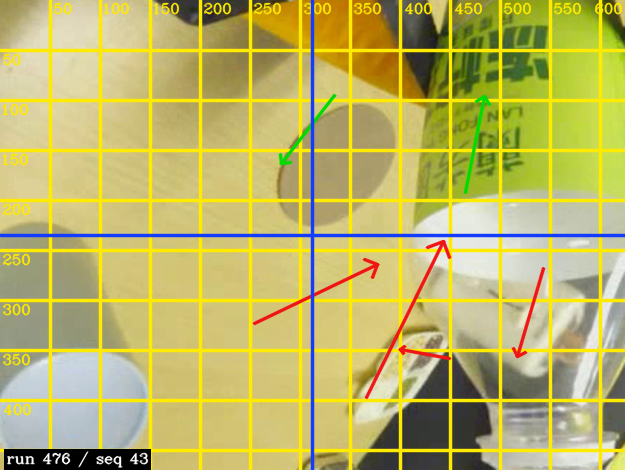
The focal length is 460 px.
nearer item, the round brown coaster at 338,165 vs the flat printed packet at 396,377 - The round brown coaster.
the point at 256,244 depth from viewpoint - 33 centimeters.
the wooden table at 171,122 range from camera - 24 centimeters.
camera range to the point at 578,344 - 8 centimeters.
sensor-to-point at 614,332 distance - 8 centimeters.
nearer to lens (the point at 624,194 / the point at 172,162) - The point at 624,194.
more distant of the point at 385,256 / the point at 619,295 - The point at 385,256.
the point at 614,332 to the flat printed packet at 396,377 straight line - 59 centimeters.
